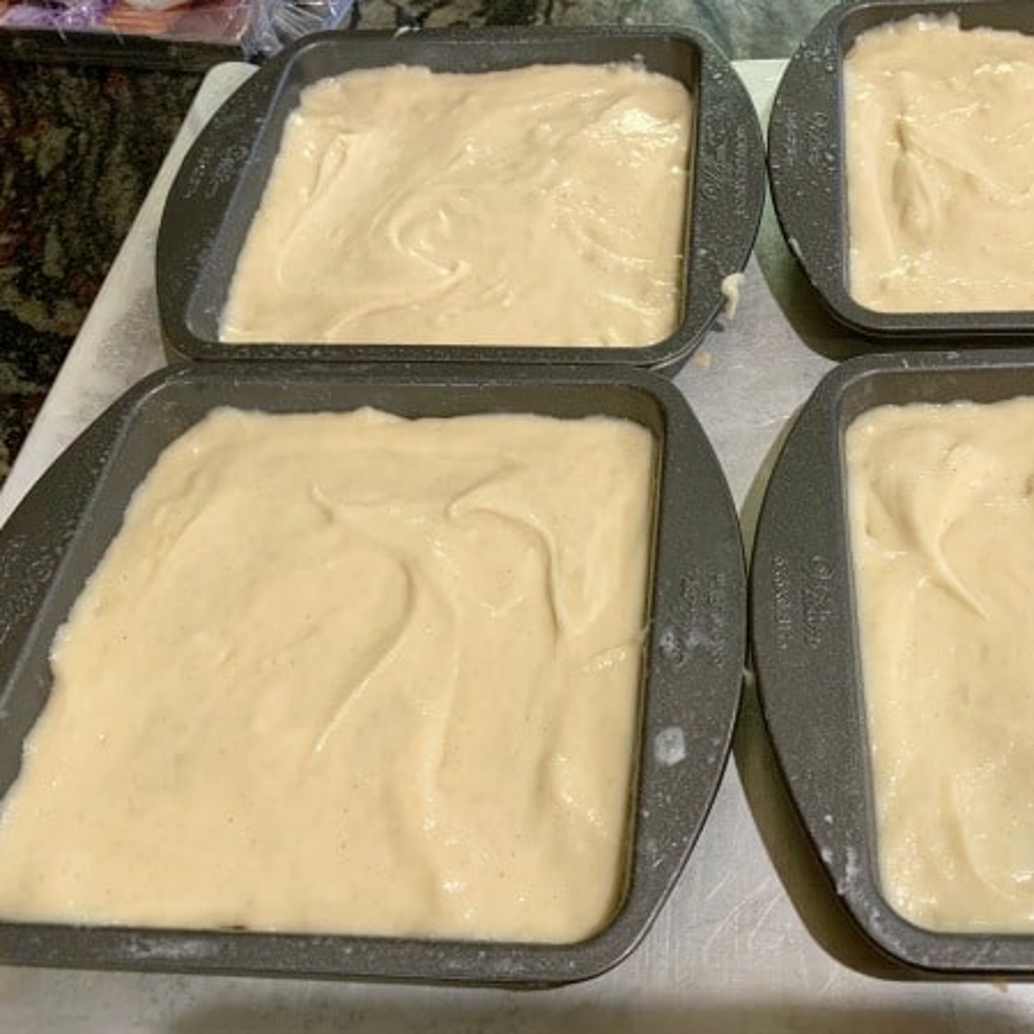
3D distance between the point at (196, 210) and the square baking pan seen at (313, 58) = 11 cm
3D distance between the point at (281, 433) and the point at (423, 561) = 9 cm
the square baking pan seen at (313, 58) depth from viewpoint = 81 cm
camera depth of the point at (196, 210) = 75 cm
measured depth of the point at (281, 433) = 70 cm
the point at (419, 155) range from camera = 80 cm
the point at (423, 561) depth estimate = 66 cm
